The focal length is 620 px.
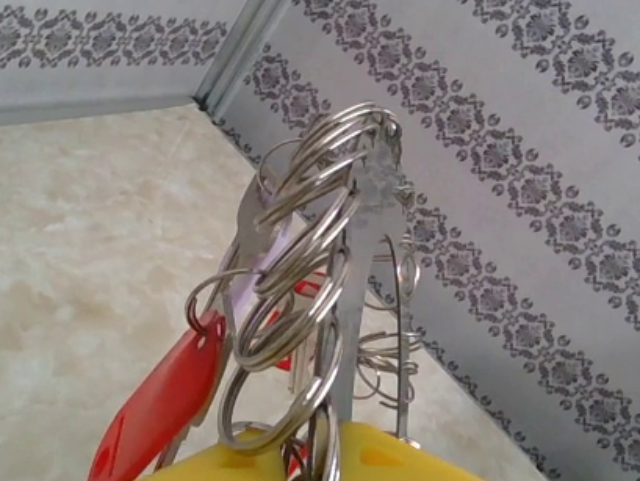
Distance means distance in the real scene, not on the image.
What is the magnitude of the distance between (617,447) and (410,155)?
42.4 centimetres

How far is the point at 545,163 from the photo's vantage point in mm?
698

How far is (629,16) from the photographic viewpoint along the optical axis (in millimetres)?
621

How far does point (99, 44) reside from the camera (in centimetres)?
67.2

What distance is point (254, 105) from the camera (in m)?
0.877

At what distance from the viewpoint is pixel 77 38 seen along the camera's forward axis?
2.103 ft

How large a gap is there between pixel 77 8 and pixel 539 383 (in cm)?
67.4

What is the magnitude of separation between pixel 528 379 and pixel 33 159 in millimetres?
618

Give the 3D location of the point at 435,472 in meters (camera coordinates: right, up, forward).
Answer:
(0.014, -0.029, 0.077)

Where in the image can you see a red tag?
(158,412)

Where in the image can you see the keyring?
(355,309)

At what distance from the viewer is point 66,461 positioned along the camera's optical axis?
41.0 centimetres

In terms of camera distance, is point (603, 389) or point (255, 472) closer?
point (255, 472)

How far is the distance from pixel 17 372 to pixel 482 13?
0.590 metres

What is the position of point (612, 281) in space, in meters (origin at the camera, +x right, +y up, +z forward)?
(0.325, -0.045, 0.690)

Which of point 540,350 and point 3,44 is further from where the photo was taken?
point 540,350

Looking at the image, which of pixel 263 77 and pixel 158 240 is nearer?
pixel 158 240

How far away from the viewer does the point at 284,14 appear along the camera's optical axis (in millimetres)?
820

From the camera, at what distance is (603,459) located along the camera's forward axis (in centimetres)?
74.2
